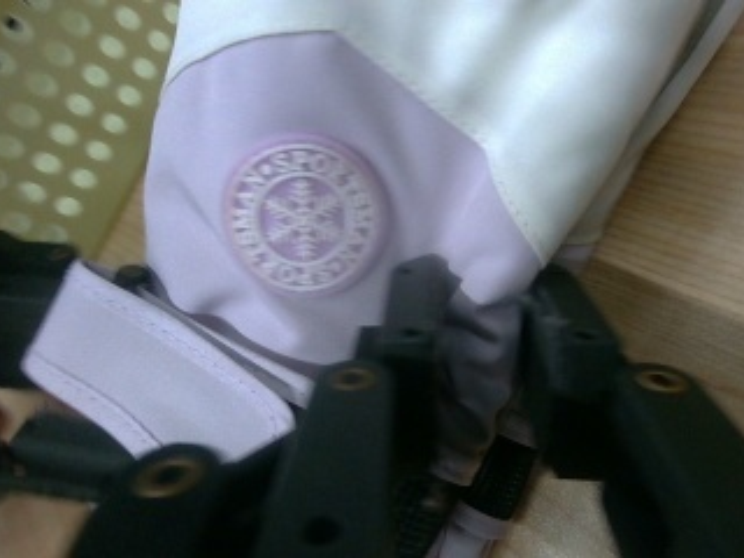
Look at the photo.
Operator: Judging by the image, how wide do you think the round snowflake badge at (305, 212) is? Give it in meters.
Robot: 0.028 meters
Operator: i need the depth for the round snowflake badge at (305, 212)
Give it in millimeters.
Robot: 89 millimeters
